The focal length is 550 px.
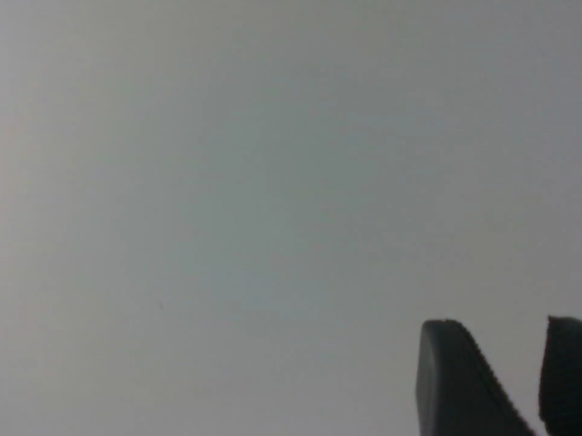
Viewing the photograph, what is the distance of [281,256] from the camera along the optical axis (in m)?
0.53

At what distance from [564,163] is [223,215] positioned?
1.012ft

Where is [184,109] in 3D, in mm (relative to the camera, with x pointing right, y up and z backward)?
(-100, 102, -518)

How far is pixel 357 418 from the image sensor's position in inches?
21.93

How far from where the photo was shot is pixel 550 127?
47.5cm

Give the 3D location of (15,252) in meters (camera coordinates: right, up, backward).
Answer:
(-0.290, -0.037, -0.576)

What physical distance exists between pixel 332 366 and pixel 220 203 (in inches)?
7.76

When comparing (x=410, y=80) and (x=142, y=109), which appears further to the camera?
(x=142, y=109)

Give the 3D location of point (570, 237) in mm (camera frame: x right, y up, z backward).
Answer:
(245, -17, -490)

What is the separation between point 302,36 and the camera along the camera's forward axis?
1.604ft

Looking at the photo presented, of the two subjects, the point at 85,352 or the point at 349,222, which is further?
the point at 85,352

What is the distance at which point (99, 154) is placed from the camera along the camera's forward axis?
53.9 cm

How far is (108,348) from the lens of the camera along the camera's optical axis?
58.4cm

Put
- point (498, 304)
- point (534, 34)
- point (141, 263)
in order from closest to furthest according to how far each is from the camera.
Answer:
1. point (534, 34)
2. point (498, 304)
3. point (141, 263)

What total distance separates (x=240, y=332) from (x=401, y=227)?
192 mm

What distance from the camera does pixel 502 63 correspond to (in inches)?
18.51

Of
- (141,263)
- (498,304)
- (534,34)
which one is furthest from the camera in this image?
(141,263)

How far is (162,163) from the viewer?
53.2cm

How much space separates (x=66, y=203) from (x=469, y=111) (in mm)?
396

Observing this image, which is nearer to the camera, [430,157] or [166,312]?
[430,157]

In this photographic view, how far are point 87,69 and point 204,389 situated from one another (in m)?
0.34

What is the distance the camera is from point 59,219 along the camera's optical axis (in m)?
0.56

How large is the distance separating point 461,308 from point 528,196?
0.12m
